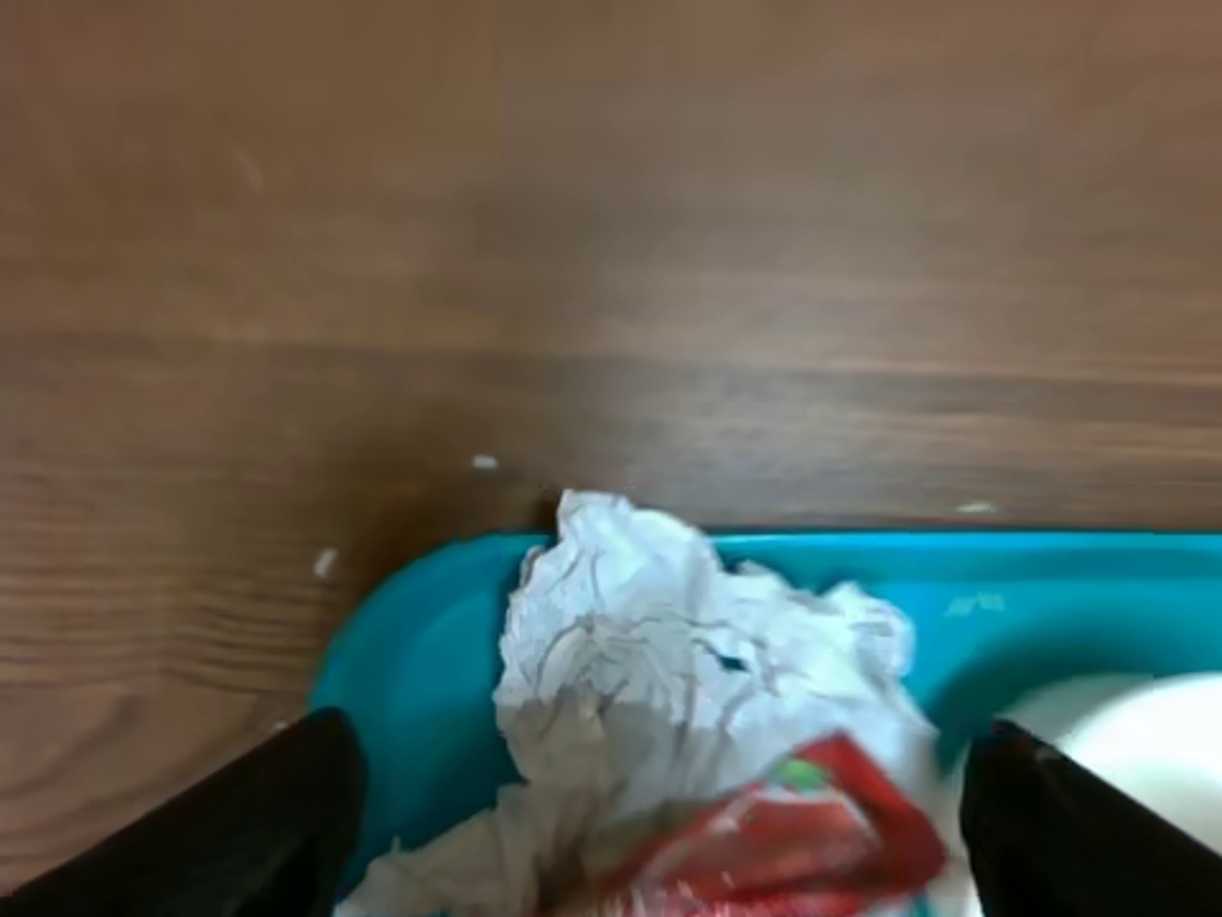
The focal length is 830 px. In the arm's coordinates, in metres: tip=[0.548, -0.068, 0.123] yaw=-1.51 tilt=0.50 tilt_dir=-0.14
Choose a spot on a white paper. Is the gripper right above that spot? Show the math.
White paper: at (691, 666)
Going straight down, the gripper lands at: (614, 615)
Offset right in the image ≈ 0.019 m
Offset up in the image ≈ -0.012 m
Image right, in the arm's axes = (cos(yaw), sin(yaw)) = (cos(-1.51), sin(-1.51)) = (0.061, -0.998)
Image up, in the arm's axes = (-sin(yaw), cos(yaw)) = (0.998, 0.061)
Move = offset right × image right + offset up × image up = 0.019 × (0.061, -0.998) + (-0.012) × (0.998, 0.061) = (-0.011, -0.020) m
Target = tip + move = (0.548, -0.068) + (-0.011, -0.020) = (0.537, -0.088) m
Distance to move = √((-0.011)² + (-0.020)²) = 0.023 m
Lined up (within 0.02 m)? 0.023 ≥ 0.02, so no
